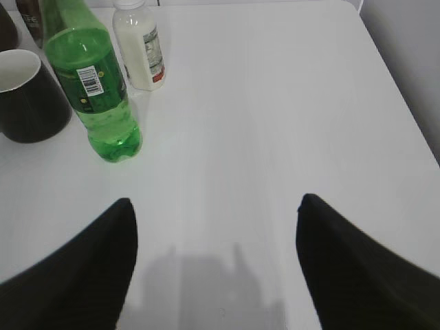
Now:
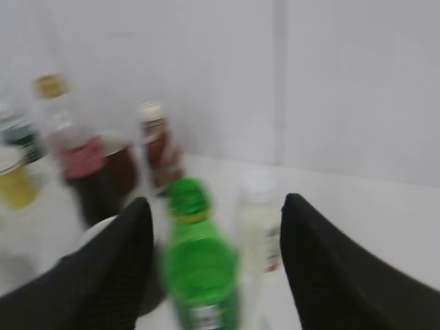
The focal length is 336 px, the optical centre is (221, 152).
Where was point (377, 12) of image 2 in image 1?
out of view
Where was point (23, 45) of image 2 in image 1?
out of view
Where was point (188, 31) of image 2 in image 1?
out of view
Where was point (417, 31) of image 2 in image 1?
out of view
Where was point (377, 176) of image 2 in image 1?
out of view
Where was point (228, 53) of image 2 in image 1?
out of view
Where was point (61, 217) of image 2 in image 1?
out of view
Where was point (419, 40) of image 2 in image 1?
out of view
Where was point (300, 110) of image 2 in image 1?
out of view
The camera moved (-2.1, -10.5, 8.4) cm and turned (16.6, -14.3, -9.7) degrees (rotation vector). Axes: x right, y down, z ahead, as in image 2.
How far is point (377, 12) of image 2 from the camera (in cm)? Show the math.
Match in image 1: out of view, so can't triangulate
Depth ≈ 40.1 cm
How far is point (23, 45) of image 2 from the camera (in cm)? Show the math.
Match in image 1: out of view, so can't triangulate
Depth ≈ 59.7 cm
